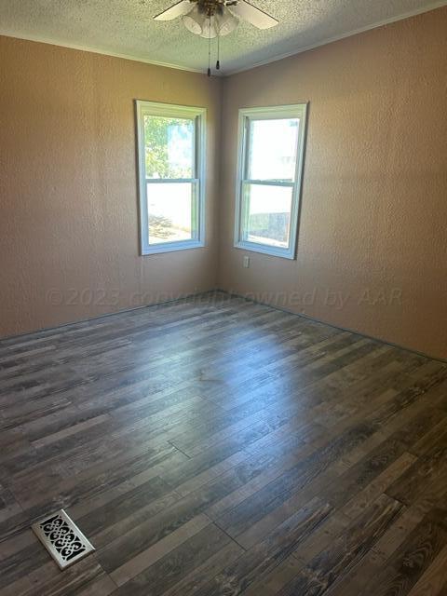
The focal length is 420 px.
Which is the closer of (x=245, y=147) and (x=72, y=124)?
(x=72, y=124)

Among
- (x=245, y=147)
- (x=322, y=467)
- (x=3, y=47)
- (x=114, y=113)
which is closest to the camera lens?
(x=322, y=467)

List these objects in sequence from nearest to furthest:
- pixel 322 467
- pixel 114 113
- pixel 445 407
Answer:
pixel 322 467 → pixel 445 407 → pixel 114 113

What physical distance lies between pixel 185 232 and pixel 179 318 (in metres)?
1.15

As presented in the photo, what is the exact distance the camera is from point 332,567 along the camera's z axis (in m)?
1.67

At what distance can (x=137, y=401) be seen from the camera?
2.80 meters

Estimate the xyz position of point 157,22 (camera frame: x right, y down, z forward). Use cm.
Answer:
(-50, -209, 319)

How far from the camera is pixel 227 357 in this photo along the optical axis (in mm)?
3512

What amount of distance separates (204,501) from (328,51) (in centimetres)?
378

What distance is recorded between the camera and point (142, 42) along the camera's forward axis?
11.8ft

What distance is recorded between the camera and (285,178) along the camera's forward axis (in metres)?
4.42

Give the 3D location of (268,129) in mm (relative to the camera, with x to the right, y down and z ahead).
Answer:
(487, -1811, 4523)

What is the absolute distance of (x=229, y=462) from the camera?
2.24 metres

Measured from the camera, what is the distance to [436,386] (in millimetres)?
3078

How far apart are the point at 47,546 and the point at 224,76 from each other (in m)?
4.66

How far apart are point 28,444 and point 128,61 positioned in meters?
3.46

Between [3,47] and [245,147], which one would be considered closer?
[3,47]

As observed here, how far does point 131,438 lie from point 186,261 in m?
2.85

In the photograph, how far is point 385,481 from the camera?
2.12 metres

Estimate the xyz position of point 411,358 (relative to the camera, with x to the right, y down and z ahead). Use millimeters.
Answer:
(1588, 508, 3553)

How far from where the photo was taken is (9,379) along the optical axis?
3.06m

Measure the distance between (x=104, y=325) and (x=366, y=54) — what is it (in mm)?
3375

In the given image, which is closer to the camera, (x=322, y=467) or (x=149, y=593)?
(x=149, y=593)
